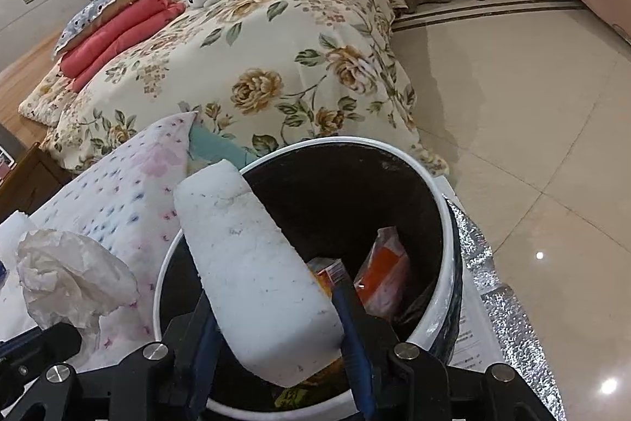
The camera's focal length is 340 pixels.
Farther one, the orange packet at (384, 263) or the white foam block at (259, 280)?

orange packet

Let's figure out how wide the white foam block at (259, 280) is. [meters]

0.028

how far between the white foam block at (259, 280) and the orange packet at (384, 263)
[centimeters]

19.0

